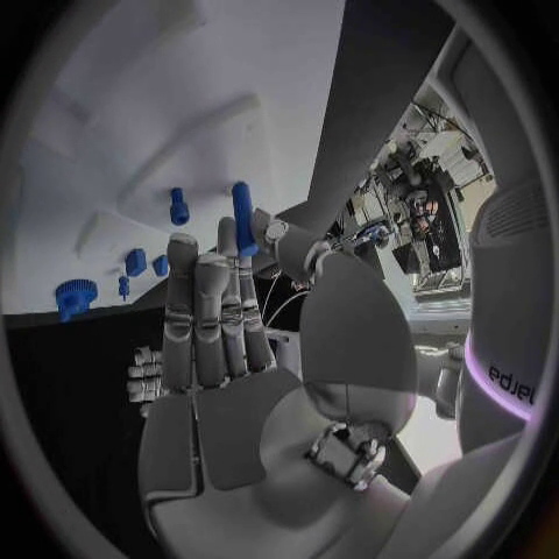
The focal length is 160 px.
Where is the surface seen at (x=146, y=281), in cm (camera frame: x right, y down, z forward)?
(-21.4, 0.5, 20.5)

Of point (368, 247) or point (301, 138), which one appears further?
point (368, 247)

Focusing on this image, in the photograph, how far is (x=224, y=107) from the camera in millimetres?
63

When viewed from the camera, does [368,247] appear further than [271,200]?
Yes

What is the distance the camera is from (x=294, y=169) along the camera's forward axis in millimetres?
145

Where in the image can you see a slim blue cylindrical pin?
[242, 217]

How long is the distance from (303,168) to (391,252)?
141.15 inches

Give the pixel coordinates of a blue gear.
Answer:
[75,298]

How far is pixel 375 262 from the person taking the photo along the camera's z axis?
114.5cm

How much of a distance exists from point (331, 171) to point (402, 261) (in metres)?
3.220

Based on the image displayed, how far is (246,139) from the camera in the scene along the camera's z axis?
0.292 feet

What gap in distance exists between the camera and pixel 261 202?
17.5 centimetres

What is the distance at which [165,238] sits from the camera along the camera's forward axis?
0.444ft

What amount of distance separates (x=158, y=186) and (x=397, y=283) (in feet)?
12.470

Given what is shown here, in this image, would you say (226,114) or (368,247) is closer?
(226,114)

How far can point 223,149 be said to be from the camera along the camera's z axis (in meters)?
0.087

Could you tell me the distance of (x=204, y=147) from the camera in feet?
0.254

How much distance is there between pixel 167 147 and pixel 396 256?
11.737 feet

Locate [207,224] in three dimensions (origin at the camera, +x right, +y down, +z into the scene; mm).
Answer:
(-76, -48, 161)
